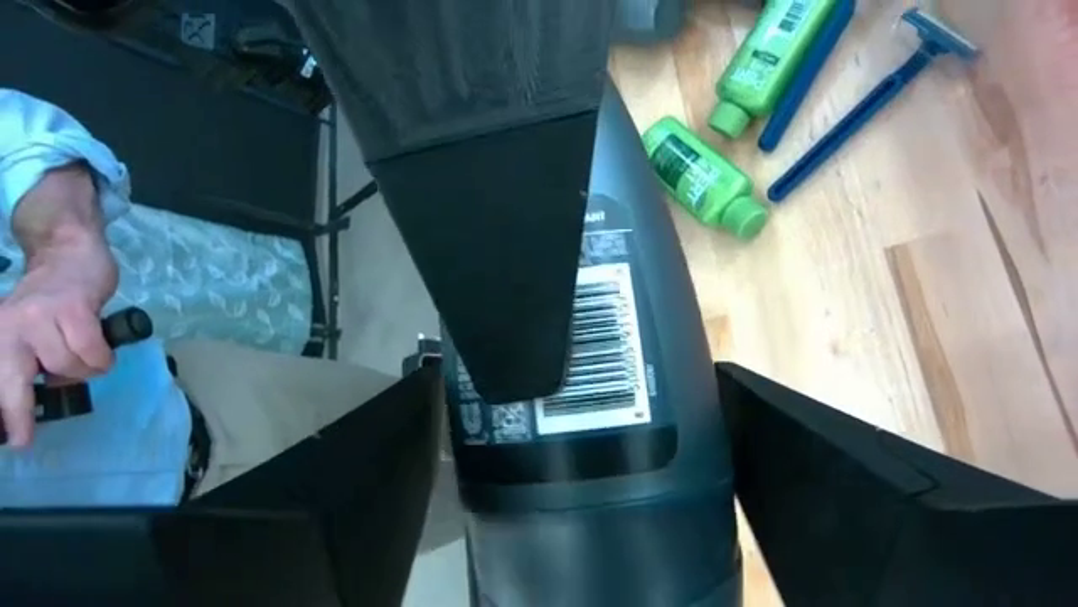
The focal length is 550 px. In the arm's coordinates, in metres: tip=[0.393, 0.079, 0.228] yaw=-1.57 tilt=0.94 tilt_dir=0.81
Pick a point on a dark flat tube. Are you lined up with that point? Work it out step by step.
Dark flat tube: pixel (588, 420)
Going straight down, the gripper lands at: (589, 394)
Offset right in the image ≈ 0.016 m
Offset up in the image ≈ -0.005 m
Image right, in the arm's axes = (cos(yaw), sin(yaw)) = (cos(-1.57), sin(-1.57)) = (0.001, -1.000)
Image up, in the arm's axes = (-sin(yaw), cos(yaw)) = (1.000, 0.001)
Move = offset right × image right + offset up × image up = 0.016 × (0.001, -1.000) + (-0.005) × (1.000, 0.001) = (-0.005, -0.016) m
New position = tip + move = (0.393, 0.079) + (-0.005, -0.016) = (0.388, 0.063) m
Distance to move = √((-0.005)² + (-0.016)²) = 0.017 m
Lined up (within 0.02 m)? 0.017 < 0.02, so yes
